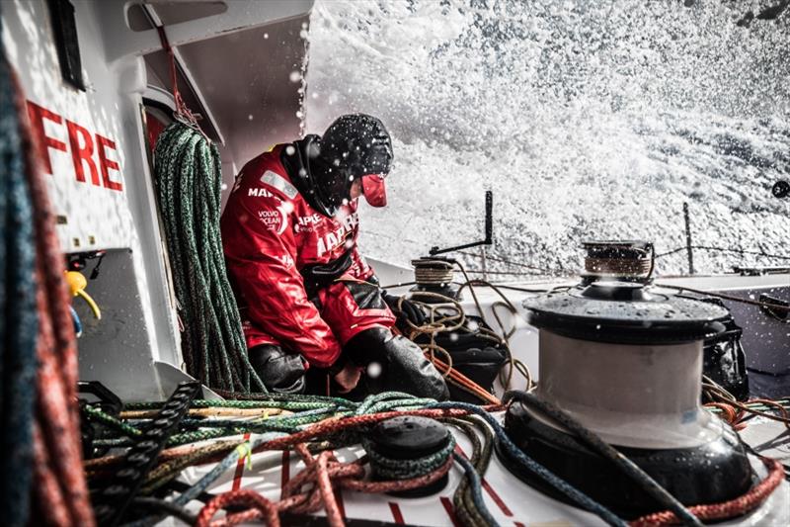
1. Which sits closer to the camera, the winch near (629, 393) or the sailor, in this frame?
the winch
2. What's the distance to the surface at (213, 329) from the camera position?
approx. 48.7 inches
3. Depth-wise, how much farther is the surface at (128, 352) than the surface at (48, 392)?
approx. 26.0 inches
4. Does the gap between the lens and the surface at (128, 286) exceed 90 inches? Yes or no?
no
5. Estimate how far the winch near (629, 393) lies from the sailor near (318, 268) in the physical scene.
approx. 46.3 inches
